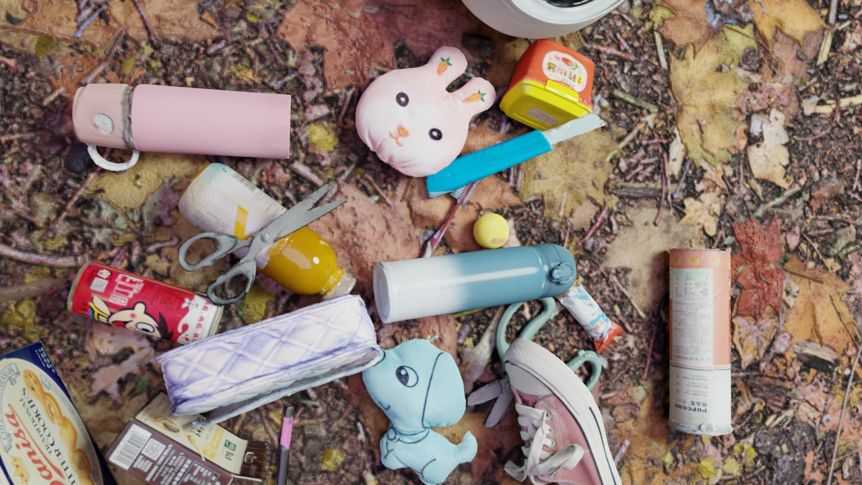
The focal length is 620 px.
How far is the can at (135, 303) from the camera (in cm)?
61.0
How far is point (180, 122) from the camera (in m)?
0.585
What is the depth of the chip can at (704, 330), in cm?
73.5
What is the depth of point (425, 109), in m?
0.649
